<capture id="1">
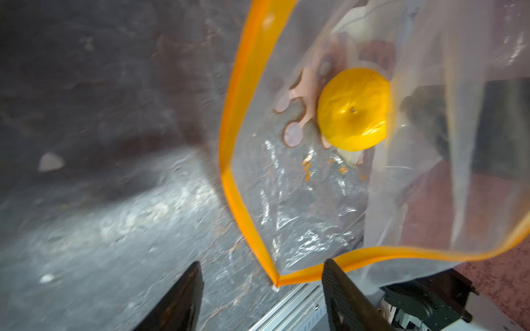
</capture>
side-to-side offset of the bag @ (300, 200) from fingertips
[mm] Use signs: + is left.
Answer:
-48
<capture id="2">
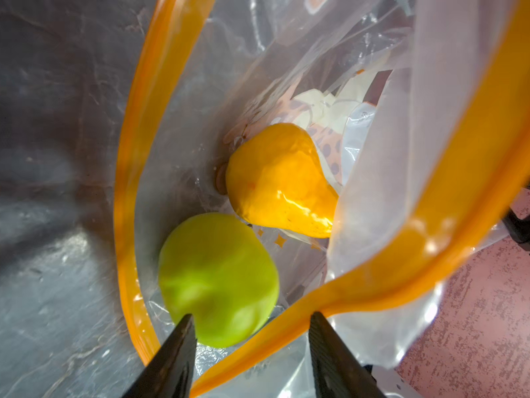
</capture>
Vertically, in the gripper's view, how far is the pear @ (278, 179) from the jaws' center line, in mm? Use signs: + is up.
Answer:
32
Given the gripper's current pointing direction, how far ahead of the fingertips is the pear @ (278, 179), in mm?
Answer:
73
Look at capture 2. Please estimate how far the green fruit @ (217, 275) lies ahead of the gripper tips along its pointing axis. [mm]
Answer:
29
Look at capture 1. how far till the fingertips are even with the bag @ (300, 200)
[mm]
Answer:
127
